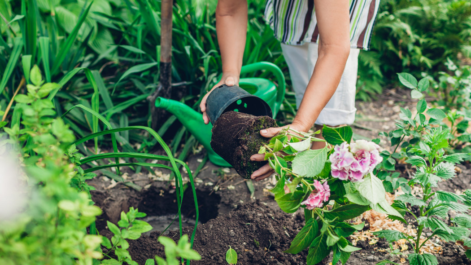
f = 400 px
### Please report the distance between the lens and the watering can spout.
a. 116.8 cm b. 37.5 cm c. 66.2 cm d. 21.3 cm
a.

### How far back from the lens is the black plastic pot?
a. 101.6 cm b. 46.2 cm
a.

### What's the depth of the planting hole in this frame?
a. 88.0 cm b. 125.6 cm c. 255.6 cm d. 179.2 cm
b.

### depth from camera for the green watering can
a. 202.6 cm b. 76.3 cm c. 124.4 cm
c.

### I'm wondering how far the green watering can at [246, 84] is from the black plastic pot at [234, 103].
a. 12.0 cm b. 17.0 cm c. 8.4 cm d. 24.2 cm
d.

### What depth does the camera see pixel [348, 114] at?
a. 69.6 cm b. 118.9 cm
b.

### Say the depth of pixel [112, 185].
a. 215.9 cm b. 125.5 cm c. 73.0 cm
b.

